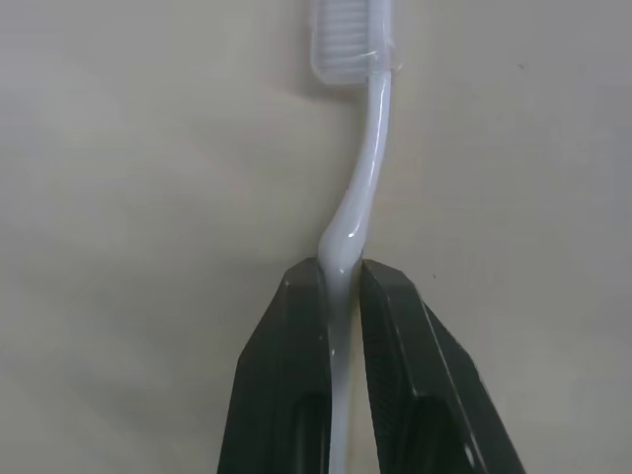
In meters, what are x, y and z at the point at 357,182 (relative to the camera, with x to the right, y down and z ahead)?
(0.010, -0.014, 0.093)

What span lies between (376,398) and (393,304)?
0.018 m

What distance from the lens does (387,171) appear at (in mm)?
95

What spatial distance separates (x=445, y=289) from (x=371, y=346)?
1.20 inches

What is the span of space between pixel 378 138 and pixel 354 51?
0.073 feet

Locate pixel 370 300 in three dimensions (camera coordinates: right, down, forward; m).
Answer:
(0.011, 0.013, 0.079)

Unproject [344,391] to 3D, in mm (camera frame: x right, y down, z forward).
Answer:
(7, 37, 94)

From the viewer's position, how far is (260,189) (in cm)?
10.4

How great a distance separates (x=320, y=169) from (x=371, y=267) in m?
0.030

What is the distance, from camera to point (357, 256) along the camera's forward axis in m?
0.093

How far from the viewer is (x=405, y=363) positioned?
6.1cm

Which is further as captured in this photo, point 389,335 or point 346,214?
point 346,214

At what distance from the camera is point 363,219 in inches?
3.66

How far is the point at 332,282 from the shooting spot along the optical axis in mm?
91

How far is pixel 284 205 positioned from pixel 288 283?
3.2 cm

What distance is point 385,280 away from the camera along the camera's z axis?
78 mm

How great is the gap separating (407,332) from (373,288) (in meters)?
0.014

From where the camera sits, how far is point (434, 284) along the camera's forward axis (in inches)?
3.80

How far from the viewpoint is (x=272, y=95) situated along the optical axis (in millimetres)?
102

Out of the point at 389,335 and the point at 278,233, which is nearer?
the point at 389,335
